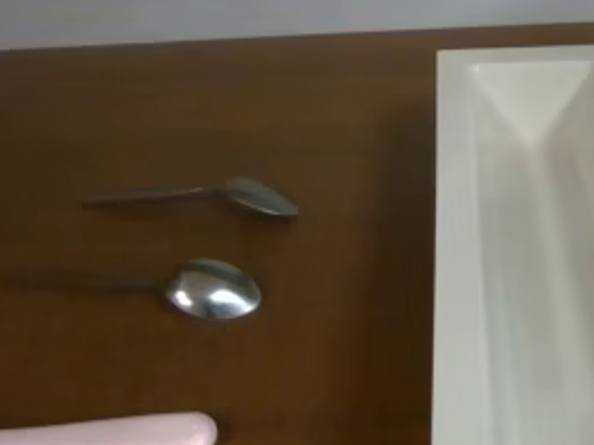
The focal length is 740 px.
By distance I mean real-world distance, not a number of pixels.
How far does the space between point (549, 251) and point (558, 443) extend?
11.2 centimetres

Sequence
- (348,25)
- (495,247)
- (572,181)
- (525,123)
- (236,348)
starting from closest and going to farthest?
(236,348) < (495,247) < (572,181) < (525,123) < (348,25)

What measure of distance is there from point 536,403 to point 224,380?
127 mm

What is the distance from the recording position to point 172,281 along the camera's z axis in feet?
1.154

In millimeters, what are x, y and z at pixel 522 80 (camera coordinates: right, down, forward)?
(125, -80, 395)

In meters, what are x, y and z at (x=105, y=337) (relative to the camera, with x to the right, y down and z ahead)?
(-0.082, 0.051, 0.345)

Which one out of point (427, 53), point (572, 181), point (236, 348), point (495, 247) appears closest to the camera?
point (236, 348)

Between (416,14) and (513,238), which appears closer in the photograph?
(513,238)

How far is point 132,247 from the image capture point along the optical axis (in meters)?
0.399

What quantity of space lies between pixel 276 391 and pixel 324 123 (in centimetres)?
22.0

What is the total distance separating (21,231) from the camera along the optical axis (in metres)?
0.428

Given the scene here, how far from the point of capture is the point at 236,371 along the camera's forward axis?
1.028ft

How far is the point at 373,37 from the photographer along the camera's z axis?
57.5 centimetres

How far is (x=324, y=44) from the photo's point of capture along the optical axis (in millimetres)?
575

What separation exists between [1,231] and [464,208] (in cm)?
26.5

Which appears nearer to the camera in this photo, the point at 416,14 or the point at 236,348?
the point at 236,348

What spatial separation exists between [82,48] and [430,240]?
15.35 inches

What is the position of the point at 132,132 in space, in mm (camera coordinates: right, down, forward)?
(-103, -58, 503)

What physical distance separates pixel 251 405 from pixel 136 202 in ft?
0.569

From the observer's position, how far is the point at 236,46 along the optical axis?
598mm

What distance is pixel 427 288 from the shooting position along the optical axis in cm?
33.3

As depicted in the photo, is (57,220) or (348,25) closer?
(57,220)

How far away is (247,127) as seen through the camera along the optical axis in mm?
483
